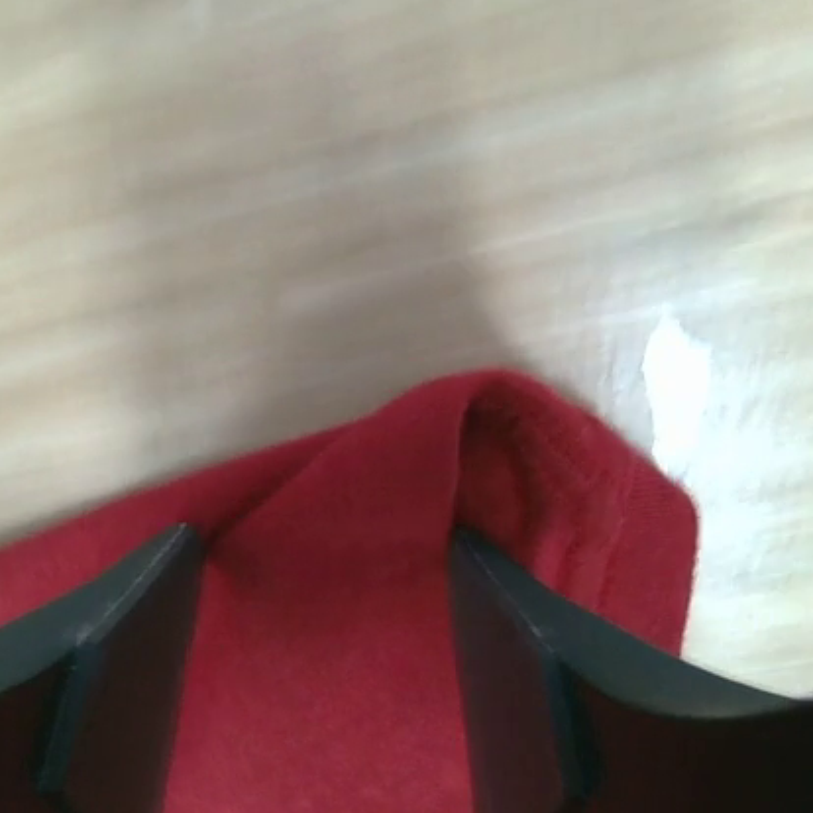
Please estimate the fingertips' distance from the maroon cloth seen at (319, 804). 6.6 cm
